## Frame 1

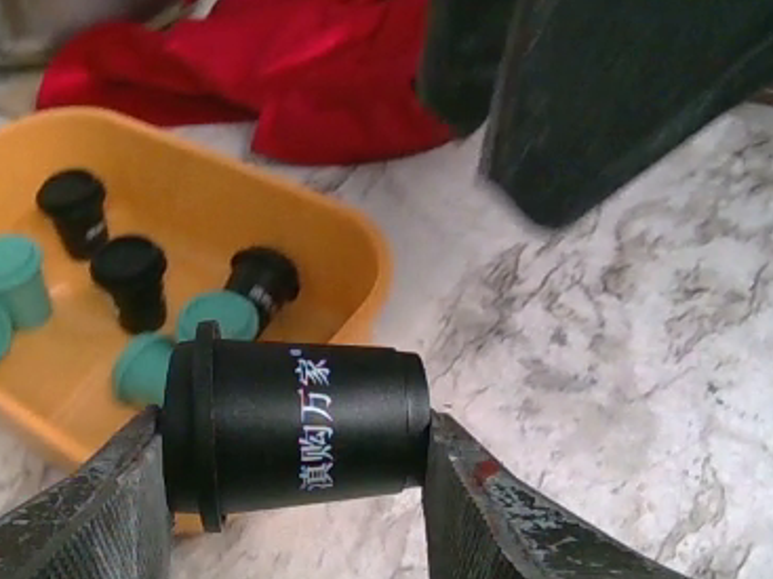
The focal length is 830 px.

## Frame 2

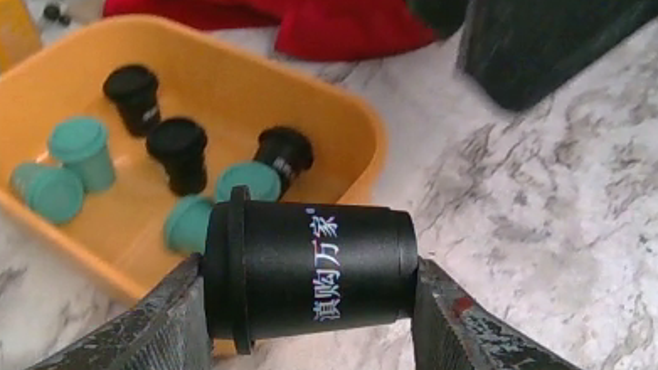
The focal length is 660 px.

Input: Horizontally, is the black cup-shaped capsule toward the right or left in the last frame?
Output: left
